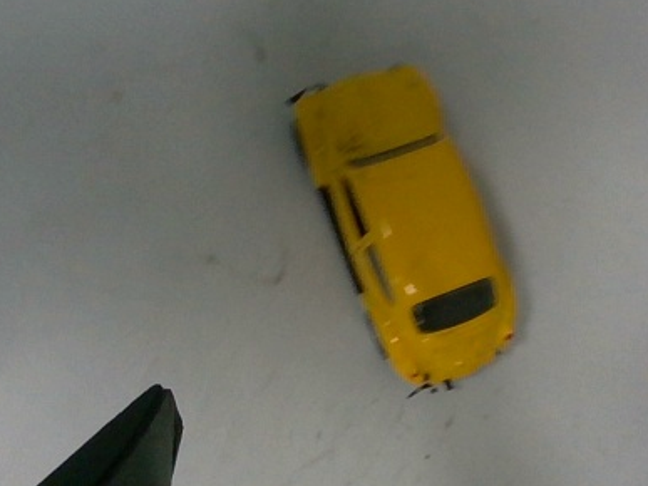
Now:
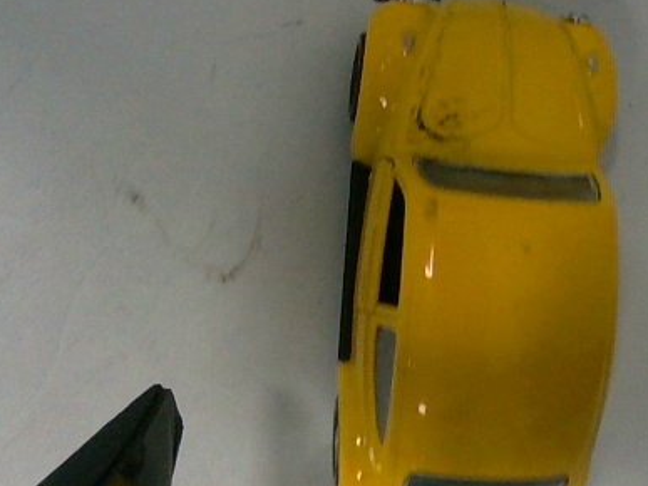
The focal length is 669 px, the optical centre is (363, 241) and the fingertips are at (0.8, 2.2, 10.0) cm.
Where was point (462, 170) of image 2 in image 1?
[371, 157]
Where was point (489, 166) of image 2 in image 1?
[383, 150]
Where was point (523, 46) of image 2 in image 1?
[375, 89]
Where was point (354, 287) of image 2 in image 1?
[346, 246]
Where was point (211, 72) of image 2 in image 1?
[221, 177]
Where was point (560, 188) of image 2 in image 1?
[421, 144]
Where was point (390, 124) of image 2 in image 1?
[328, 155]
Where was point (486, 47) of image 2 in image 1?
[358, 98]
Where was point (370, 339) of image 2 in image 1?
[365, 258]
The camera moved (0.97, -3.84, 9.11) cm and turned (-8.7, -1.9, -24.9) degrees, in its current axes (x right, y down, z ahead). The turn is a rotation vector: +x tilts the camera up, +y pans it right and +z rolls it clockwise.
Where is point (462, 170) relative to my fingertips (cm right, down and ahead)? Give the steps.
Same point in image 1: (371, 157)
Lens distortion: small
With the camera's turn undone = (371, 157) rotated by (8.7, 1.9, 24.9) degrees = (451, 71)
Disparity in y = 71 - 170 = -99 px
Pixels from centre = 71 - 241 = -170 px
Depth = (focal length × move down - pixels from centre × move ahead) / disparity = (669 × (-3.84) - (-170) × 9.11) / (-99) = (-2568.96 - (-1548.7)) / (-99) = -1020.26 / (-99) = 10.3 cm
Right of the camera = (x - centre x) × depth / focal length = (462 - 363) × 10.3 / 669 = 1.5 cm
Down from the camera = (y - centre y) × depth / focal length = (170 - 241) × 10.3 / 669 = -1.1 cm
From the fingertips = (right, down, depth) - fingertips = (1.5, -1.1, 10.3) - (0.8, 2.2, 10.0) = (0.7, -3.3, 0.3) cm
Would the fingertips close on that exact spot? no
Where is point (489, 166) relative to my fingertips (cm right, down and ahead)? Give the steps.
Same point in image 1: (383, 150)
Lens distortion: small
With the camera's turn undone = (383, 150) rotated by (8.7, 1.9, 24.9) degrees = (466, 69)
Disparity in y = 69 - 166 = -97 px
Pixels from centre = 69 - 241 = -172 px
Depth = (focal length × move down - pixels from centre × move ahead) / disparity = (669 × (-3.84) - (-172) × 9.11) / (-97) = (-2568.96 - (-1566.92)) / (-97) = -1002.04 / (-97) = 10.3 cm
Right of the camera = (x - centre x) × depth / focal length = (489 - 363) × 10.3 / 669 = 1.9 cm
Down from the camera = (y - centre y) × depth / focal length = (166 - 241) × 10.3 / 669 = -1.2 cm
From the fingertips = (right, down, depth) - fingertips = (1.9, -1.2, 10.3) - (0.8, 2.2, 10.0) = (1.1, -3.4, 0.3) cm
Would the fingertips close on that exact spot? no
